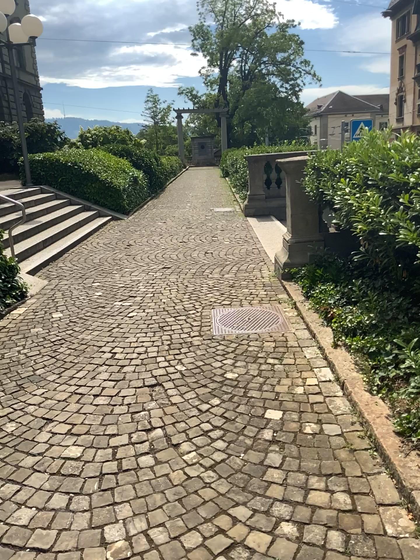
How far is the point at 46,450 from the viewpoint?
2.51 m

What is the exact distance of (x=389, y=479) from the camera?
84.1 inches

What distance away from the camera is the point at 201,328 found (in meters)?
4.24

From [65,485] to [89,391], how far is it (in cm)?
94

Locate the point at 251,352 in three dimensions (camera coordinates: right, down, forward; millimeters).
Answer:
(334, 617, 3660)

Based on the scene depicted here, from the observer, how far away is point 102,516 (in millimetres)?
2029

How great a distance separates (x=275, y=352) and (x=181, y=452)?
4.61 ft

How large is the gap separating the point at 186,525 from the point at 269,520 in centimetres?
35

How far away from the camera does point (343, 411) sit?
2.74m

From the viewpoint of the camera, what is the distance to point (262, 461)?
92.4 inches

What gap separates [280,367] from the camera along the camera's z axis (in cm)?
338

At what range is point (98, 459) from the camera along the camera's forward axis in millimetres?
2418

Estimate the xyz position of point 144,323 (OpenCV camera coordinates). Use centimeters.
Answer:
(-62, 48, 446)

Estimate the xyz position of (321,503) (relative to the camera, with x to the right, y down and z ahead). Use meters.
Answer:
(0.49, 1.01, 2.05)

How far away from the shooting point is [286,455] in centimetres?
239

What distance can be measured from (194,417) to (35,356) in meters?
1.66

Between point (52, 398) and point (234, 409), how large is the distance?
120 cm
